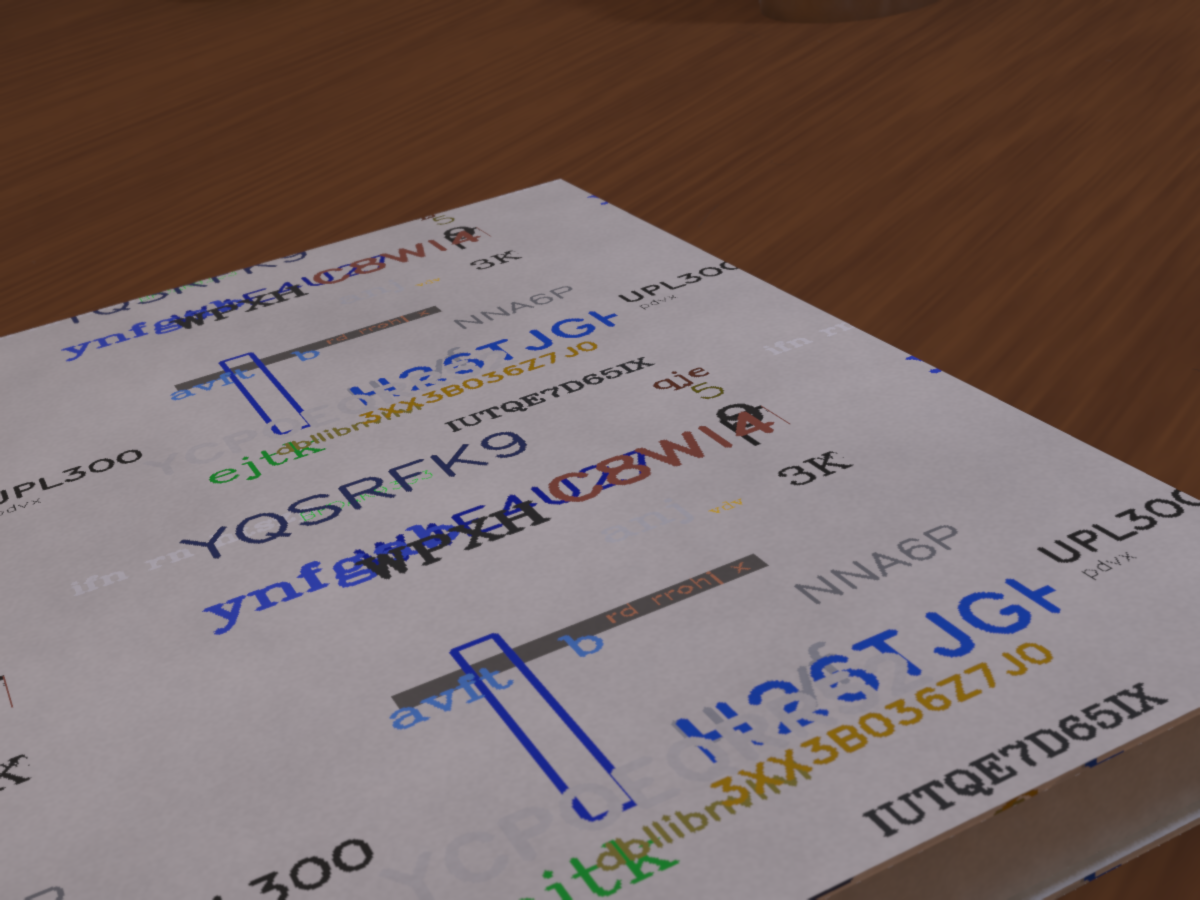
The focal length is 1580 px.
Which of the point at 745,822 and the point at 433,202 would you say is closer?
the point at 745,822

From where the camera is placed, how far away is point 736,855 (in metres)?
0.151

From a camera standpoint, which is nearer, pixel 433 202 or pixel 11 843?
pixel 11 843

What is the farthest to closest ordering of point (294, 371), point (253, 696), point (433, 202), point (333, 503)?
point (433, 202)
point (294, 371)
point (333, 503)
point (253, 696)

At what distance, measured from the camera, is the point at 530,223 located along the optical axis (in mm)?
325

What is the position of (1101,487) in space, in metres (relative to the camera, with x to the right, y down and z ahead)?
(0.064, 0.005, 0.202)

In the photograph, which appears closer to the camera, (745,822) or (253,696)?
(745,822)

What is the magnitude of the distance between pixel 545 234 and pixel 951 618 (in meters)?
0.159

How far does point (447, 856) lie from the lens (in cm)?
15.6

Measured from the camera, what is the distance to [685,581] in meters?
0.195

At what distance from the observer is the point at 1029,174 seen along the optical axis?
1.174 feet

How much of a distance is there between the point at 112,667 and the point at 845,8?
0.382 meters

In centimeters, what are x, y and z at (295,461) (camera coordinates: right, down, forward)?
(-4.6, 0.2, 24.0)

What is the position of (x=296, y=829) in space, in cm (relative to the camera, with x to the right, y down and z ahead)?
(-3.1, 3.9, 16.3)

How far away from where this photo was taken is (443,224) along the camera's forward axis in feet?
1.089

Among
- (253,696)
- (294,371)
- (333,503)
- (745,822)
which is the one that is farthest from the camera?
(294,371)

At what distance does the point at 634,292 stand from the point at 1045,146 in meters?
0.141

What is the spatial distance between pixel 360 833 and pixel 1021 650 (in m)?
0.074

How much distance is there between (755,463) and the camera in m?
0.220

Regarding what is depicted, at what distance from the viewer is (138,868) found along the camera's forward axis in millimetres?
161

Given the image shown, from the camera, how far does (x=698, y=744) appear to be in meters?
0.167

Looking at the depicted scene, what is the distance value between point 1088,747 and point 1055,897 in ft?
0.055

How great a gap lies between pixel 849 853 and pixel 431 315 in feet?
0.527
